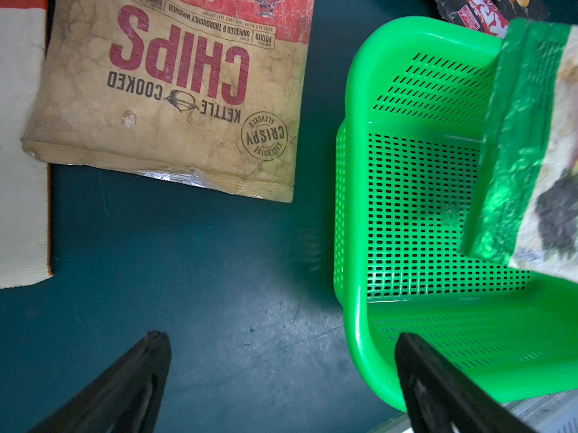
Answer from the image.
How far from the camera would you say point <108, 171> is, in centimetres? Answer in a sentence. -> The depth is 19.8 centimeters.
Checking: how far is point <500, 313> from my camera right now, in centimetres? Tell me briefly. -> Somewhere near 27.9 centimeters.
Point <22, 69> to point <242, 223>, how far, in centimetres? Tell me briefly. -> Approximately 20.1 centimeters.
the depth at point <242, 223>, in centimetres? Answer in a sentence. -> The camera is 22.8 centimeters from point <242, 223>.
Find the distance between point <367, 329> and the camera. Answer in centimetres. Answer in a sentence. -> Its depth is about 15.8 centimeters.
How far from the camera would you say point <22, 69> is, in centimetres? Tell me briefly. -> Approximately 17.8 centimeters.
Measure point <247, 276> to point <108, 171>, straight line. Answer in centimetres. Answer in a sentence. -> They're about 14.6 centimeters apart.
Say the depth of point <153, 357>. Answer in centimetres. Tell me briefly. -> 8.6 centimeters, roughly.
